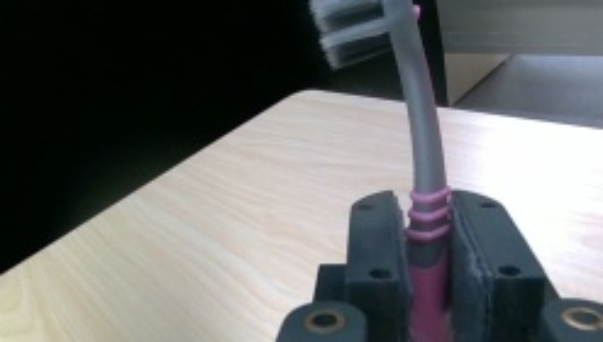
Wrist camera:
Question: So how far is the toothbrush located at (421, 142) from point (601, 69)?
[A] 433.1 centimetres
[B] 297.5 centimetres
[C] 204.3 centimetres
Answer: C

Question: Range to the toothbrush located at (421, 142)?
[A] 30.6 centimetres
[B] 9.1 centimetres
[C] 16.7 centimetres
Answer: B

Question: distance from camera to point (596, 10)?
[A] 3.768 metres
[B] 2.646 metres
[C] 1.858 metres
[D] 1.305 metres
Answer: D

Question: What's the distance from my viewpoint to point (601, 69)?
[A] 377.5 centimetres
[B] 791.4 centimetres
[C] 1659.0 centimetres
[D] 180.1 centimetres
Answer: D

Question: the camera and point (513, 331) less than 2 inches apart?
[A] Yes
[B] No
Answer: B

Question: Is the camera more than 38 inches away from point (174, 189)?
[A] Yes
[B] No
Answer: B

